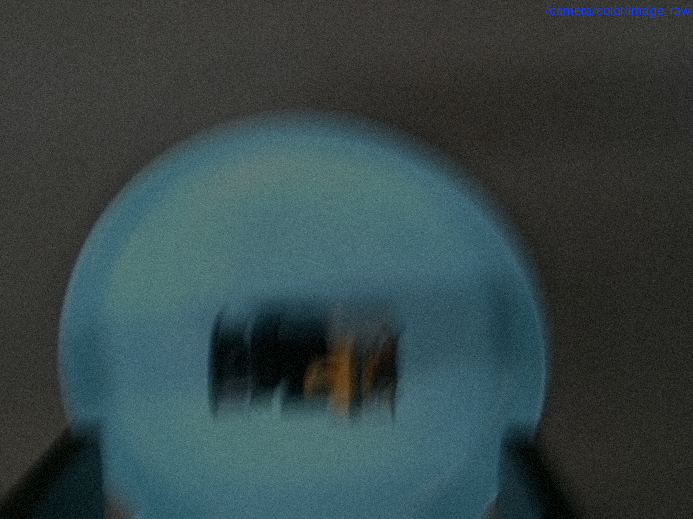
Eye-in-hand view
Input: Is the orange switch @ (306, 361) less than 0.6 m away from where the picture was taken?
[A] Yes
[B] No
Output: A
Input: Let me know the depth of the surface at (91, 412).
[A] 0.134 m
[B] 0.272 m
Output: B
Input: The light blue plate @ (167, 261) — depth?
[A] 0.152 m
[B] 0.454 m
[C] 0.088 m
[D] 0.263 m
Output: D
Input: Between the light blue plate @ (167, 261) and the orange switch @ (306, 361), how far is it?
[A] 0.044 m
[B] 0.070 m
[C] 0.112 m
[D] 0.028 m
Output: B
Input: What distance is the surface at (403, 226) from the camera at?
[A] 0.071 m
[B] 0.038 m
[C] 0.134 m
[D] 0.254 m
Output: D
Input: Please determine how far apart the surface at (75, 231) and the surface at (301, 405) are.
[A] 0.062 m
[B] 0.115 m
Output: B
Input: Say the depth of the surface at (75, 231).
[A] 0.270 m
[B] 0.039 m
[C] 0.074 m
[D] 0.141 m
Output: A
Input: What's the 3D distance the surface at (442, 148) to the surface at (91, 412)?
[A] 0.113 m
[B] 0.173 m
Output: B
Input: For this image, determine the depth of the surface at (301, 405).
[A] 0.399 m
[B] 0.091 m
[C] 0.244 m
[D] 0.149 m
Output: C
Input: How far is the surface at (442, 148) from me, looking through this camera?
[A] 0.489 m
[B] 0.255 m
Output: B
